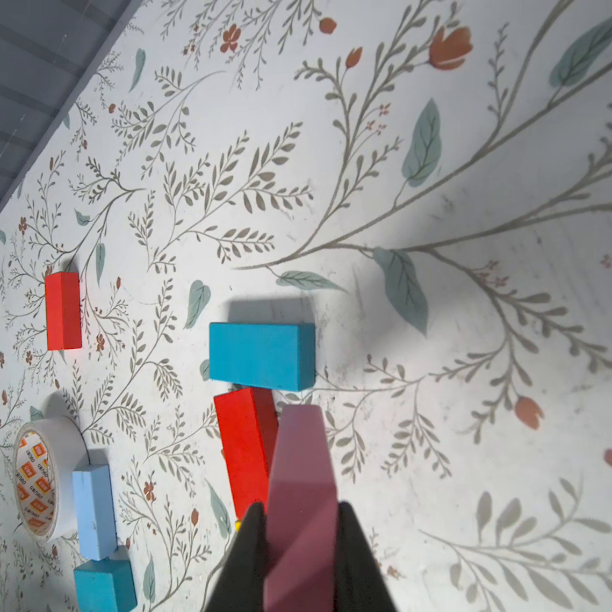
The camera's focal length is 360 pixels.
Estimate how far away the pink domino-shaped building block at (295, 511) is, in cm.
7.7
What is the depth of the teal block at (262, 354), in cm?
16.6
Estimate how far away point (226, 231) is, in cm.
21.0
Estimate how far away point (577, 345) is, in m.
0.120
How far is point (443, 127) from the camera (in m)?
0.143
